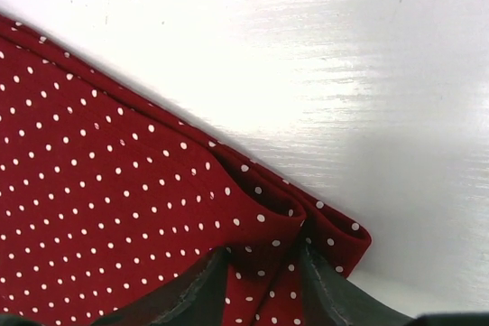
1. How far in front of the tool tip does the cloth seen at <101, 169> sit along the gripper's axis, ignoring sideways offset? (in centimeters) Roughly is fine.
Estimated 4 centimeters.
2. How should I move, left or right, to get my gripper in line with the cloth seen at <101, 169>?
Confirmed: left.
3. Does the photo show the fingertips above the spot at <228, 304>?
Yes.
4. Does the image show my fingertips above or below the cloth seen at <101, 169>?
In the image, the fingertips are below the cloth seen at <101, 169>.
